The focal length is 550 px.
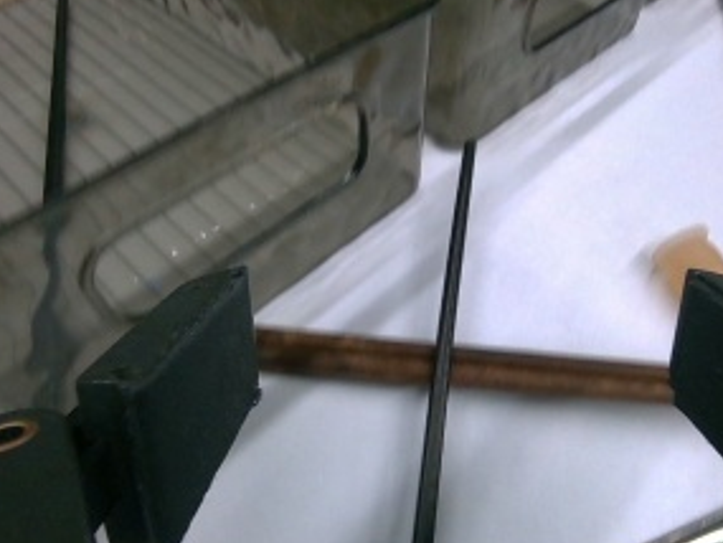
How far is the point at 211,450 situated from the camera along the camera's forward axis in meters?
0.08

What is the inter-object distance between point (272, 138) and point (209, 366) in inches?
2.89

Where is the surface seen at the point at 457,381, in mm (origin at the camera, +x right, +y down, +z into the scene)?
(28, 32, 156)

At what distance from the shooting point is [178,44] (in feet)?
0.89

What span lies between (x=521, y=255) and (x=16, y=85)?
0.758 feet

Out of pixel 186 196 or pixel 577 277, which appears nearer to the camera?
pixel 186 196

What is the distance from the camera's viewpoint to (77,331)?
0.13 metres

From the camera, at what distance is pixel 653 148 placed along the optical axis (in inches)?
8.83

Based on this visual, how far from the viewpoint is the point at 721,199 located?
0.676ft

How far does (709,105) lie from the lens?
0.794ft

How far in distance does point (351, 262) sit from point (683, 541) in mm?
127

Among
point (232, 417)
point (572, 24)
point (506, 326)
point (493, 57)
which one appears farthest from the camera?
point (572, 24)

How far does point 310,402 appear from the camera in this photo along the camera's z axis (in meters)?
0.16

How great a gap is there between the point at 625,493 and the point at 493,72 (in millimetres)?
150

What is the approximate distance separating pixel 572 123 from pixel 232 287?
0.20 meters

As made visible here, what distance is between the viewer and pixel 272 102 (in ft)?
0.43

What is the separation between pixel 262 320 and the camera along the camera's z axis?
18.0 cm

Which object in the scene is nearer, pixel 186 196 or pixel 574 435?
pixel 186 196

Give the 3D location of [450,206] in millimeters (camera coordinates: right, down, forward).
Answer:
(34, -25, 207)

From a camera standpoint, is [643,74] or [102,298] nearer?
[102,298]

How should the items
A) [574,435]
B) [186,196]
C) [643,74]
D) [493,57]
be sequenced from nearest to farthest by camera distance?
[186,196]
[574,435]
[493,57]
[643,74]

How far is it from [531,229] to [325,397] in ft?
0.32

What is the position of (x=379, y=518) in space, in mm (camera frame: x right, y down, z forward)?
(5, 64, 143)
